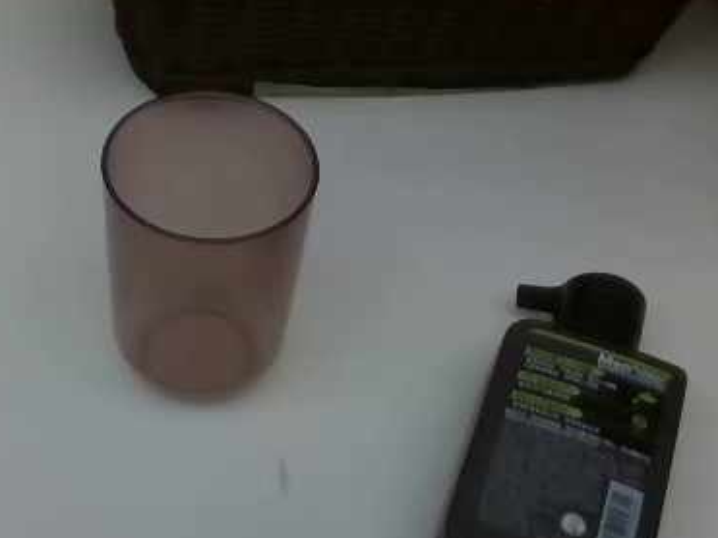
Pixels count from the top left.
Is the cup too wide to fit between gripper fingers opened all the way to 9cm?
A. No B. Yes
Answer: A.
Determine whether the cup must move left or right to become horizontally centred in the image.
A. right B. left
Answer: A.
